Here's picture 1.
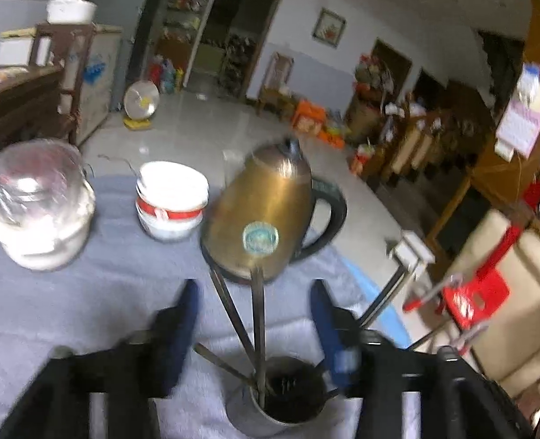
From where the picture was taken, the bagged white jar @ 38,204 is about 24 centimetres away.
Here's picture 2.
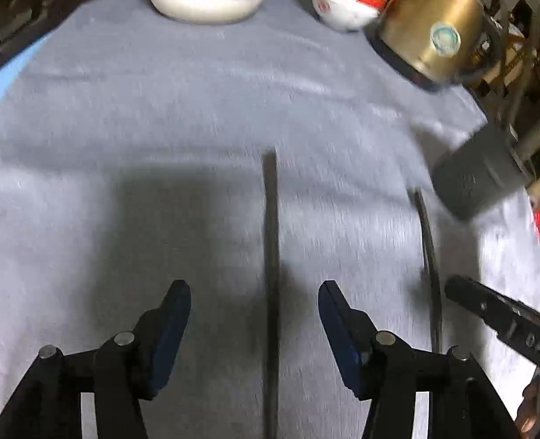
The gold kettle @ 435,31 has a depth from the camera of 27 centimetres.
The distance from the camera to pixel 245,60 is 24 centimetres.
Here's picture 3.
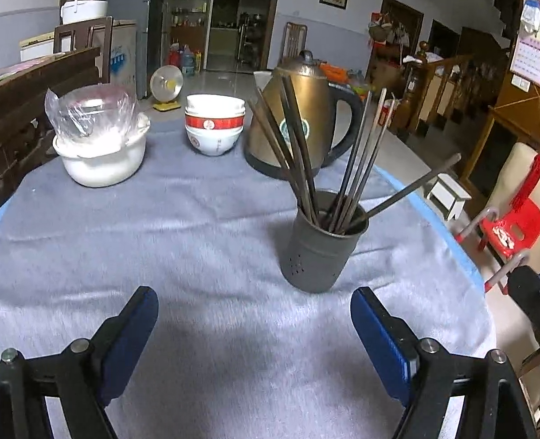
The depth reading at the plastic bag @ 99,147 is 34 centimetres.
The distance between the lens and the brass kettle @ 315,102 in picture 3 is 43 centimetres.
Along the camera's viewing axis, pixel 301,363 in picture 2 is 14 centimetres out.
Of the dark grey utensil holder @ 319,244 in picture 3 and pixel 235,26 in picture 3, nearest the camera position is the dark grey utensil holder @ 319,244 in picture 3.
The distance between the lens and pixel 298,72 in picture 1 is 408 centimetres.
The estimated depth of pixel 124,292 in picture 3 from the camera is 27 centimetres.
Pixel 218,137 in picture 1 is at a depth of 269 centimetres.
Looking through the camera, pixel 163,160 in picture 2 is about 17 centimetres away.
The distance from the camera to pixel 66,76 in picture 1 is 96 centimetres.
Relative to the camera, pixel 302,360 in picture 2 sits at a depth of 14 centimetres.
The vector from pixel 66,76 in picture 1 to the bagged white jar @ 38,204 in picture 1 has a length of 127 centimetres.
